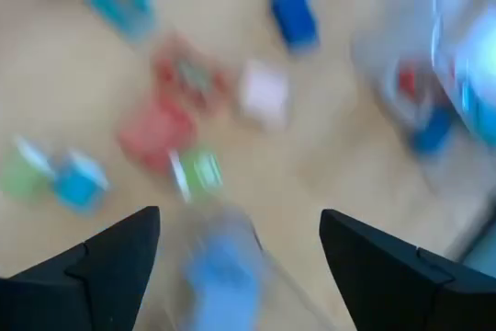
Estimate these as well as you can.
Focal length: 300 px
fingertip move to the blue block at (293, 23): 2.9 inches to the right, 3.6 inches up and 9.4 inches forward.
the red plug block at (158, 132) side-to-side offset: 2.2 inches to the left.
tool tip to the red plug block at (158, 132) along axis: 5.8 inches.
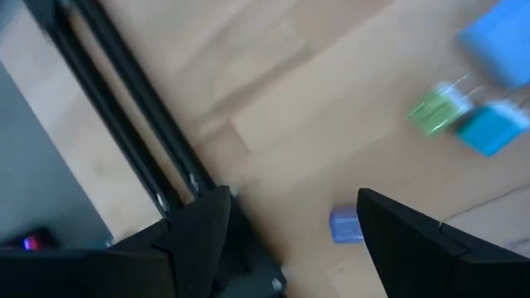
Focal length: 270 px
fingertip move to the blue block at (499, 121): 6.1 inches to the right, 0.4 inches up and 3.5 inches forward.
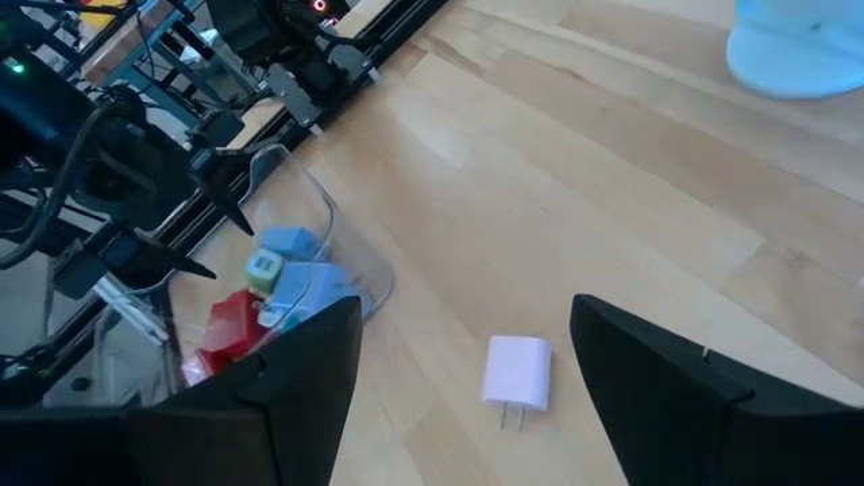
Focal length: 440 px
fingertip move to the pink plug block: 2.0 inches to the right, 4.8 inches down and 6.1 inches forward.
